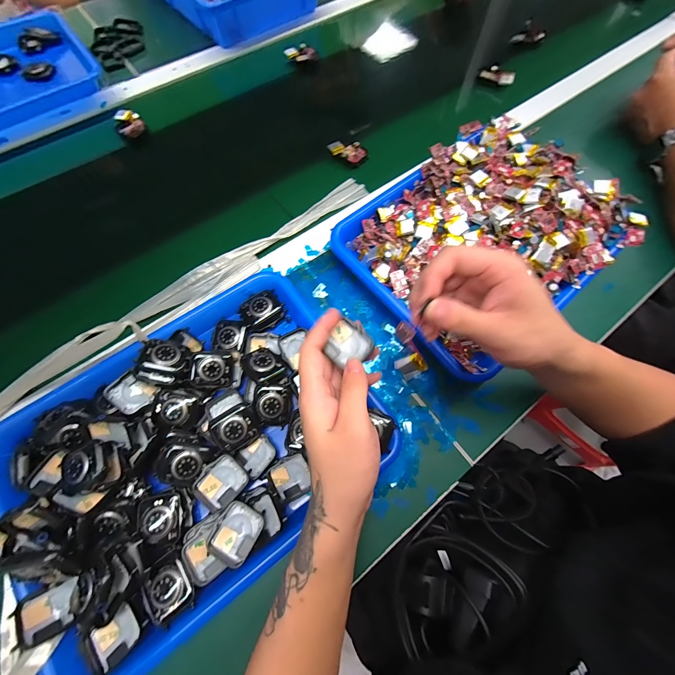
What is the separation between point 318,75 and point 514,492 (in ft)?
4.00

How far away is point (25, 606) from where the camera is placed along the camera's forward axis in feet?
0.76

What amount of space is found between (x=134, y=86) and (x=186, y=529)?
66.2 centimetres

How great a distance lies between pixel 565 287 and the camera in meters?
0.34

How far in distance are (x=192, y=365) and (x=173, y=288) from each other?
0.349 ft

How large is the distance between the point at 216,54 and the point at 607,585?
883 millimetres

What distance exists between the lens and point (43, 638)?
22.4 cm

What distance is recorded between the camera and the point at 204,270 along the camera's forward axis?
1.155 feet

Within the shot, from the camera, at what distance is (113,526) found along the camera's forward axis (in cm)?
25.7

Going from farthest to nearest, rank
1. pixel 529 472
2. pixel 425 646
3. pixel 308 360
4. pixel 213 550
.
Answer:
pixel 529 472, pixel 425 646, pixel 213 550, pixel 308 360

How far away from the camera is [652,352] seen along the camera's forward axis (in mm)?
561

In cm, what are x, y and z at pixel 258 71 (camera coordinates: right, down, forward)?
(-14.3, -48.1, 53.6)

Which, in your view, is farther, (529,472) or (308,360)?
(529,472)

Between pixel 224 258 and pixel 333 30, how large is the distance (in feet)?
3.36

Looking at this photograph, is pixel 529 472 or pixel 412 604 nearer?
pixel 412 604

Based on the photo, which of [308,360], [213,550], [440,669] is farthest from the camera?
[440,669]

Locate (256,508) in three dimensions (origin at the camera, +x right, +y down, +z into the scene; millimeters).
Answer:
(-74, 156, 270)

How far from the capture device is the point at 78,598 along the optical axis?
23.4 cm

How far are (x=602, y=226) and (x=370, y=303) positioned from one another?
11.26 inches

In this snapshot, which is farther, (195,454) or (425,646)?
(425,646)

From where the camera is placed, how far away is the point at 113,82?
49.9cm

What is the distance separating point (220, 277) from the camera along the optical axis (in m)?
0.36

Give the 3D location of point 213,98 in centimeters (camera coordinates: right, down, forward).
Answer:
(-22.6, -43.6, 53.9)
